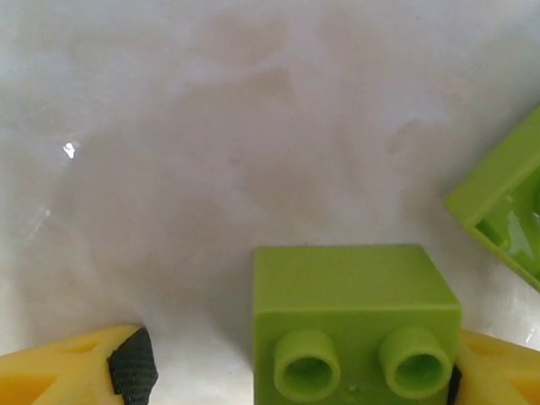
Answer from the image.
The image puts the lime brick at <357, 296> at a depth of 0.07 m.
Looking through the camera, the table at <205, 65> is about 0.07 m away.
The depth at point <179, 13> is 0.07 m.
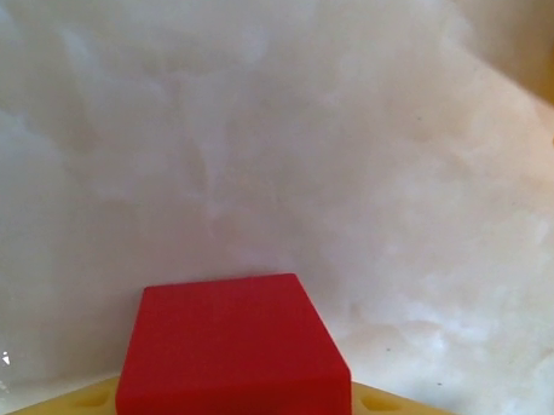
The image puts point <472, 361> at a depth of 0.13 m.
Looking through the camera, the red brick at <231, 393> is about 0.06 m away.
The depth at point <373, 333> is 0.12 m.
